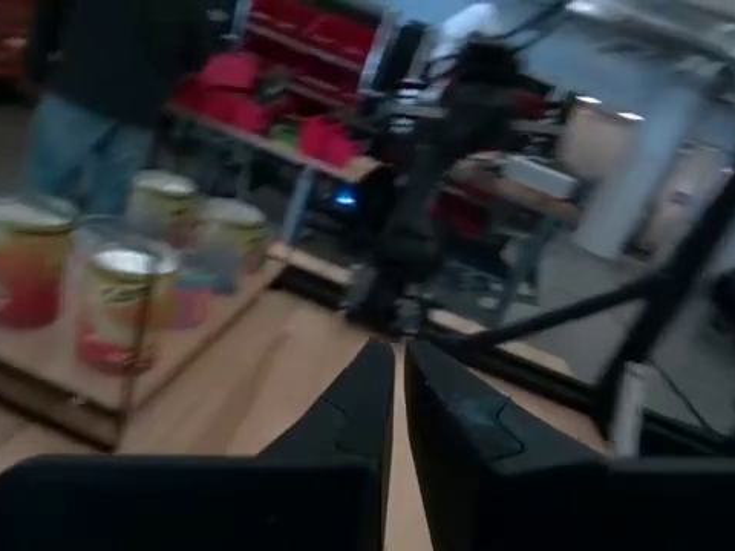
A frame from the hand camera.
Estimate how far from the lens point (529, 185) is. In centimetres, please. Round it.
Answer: 240
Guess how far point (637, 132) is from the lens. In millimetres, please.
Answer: 5049
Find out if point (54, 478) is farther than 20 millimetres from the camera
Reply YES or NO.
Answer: YES
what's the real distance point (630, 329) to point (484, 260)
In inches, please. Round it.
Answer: 89
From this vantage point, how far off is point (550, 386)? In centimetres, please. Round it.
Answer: 78
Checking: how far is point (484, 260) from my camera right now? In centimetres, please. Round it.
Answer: 296
